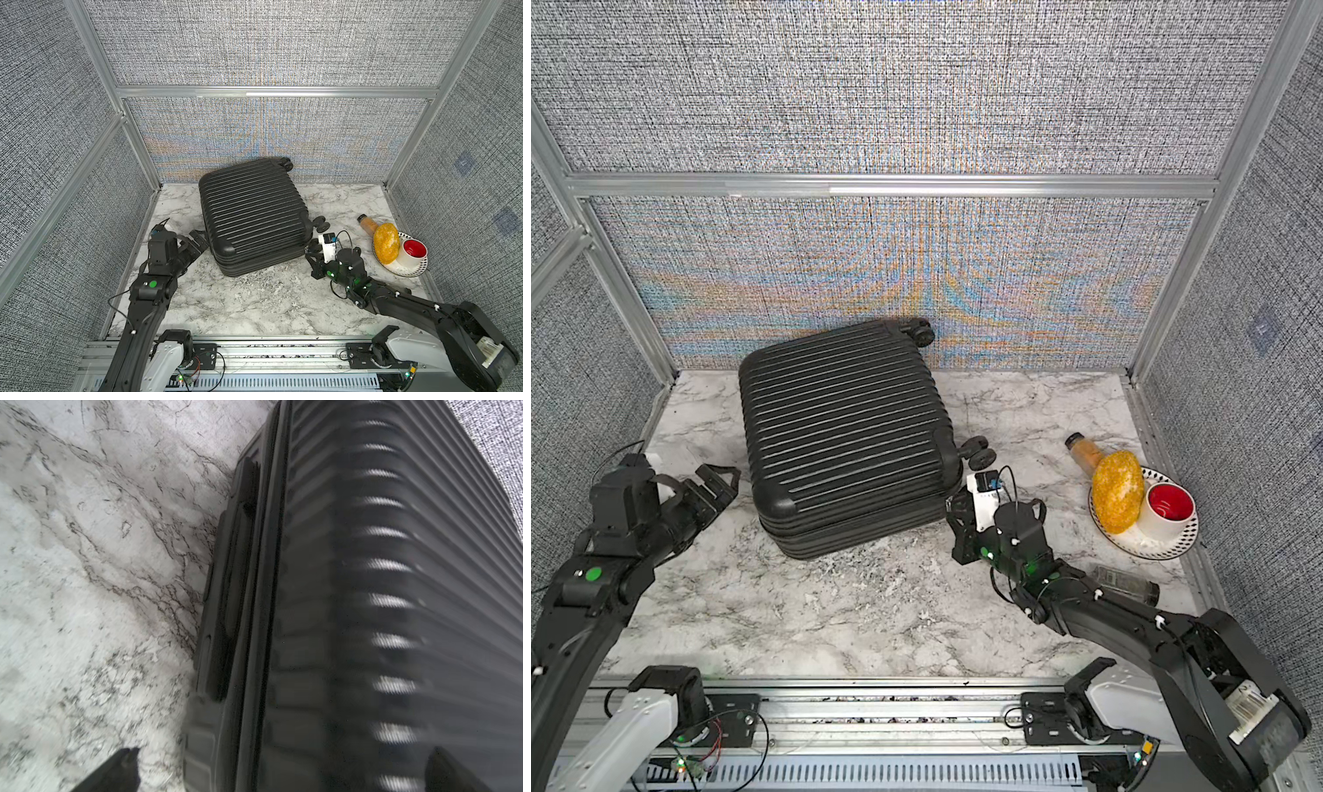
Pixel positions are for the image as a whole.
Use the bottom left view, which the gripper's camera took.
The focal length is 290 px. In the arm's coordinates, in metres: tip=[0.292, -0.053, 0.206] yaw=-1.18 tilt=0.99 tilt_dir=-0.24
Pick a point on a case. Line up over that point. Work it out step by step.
Case: pixel (369, 600)
Where the gripper would land: (113, 715)
Error right in the image ≈ 0.047 m
Error up in the image ≈ 0.056 m
Image right, in the arm's axes = (cos(yaw), sin(yaw)) = (cos(-1.18), sin(-1.18)) = (0.381, -0.925)
Image up, in the arm's axes = (-sin(yaw), cos(yaw)) = (0.925, 0.381)
Move = error right × image right + error up × image up = 0.047 × (0.381, -0.925) + 0.056 × (0.925, 0.381) = (0.070, -0.022) m
Target = tip + move = (0.292, -0.053) + (0.070, -0.022) = (0.362, -0.075) m
Length of the move = √(0.070² + (-0.022)²) = 0.073 m
Lined up to begin with (within 0.02 m)? 0.073 ≥ 0.02, so no
